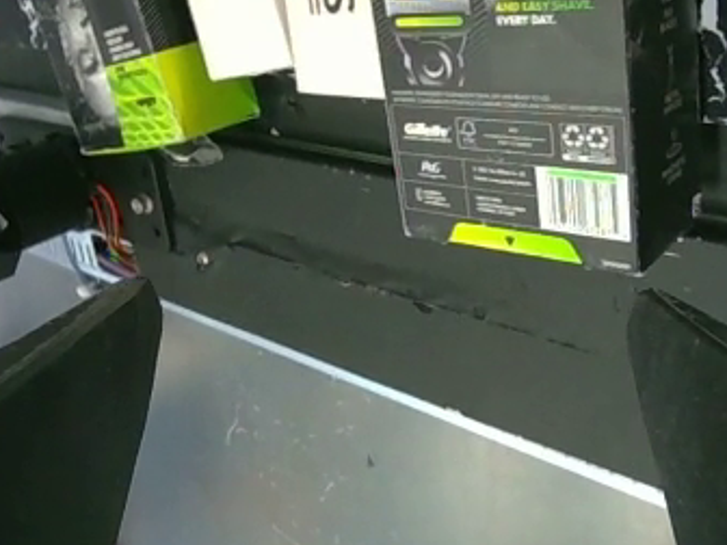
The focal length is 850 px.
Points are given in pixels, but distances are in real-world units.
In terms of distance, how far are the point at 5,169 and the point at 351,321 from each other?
24.5 centimetres

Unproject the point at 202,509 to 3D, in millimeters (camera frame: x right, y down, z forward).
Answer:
(-122, 179, 665)

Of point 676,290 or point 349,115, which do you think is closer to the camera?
point 676,290

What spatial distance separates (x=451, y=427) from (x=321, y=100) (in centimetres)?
17.6

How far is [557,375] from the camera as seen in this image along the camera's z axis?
372mm

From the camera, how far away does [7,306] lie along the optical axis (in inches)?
30.58

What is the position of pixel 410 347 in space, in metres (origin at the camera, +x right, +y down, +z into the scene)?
(0.024, 0.037, 0.429)

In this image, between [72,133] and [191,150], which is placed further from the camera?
[72,133]

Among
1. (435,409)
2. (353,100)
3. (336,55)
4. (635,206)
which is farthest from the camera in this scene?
(435,409)

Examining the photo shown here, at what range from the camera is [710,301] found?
311 mm

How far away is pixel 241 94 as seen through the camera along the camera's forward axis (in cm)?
42.5

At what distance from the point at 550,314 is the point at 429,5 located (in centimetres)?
14.8

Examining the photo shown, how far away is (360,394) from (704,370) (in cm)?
36.6

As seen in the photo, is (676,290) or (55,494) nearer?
(55,494)

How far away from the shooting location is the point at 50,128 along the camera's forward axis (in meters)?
0.578

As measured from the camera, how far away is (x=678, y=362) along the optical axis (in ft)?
0.413

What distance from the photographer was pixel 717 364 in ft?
0.360

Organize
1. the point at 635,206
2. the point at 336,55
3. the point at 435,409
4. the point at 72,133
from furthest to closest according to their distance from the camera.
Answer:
the point at 72,133 > the point at 435,409 > the point at 336,55 > the point at 635,206

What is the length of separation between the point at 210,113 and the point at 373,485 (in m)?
0.232

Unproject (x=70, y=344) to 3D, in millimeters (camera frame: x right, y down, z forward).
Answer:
(-39, 9, 115)

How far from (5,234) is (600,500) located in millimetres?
366

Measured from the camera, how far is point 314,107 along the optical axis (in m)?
0.420

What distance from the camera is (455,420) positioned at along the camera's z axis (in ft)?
1.407
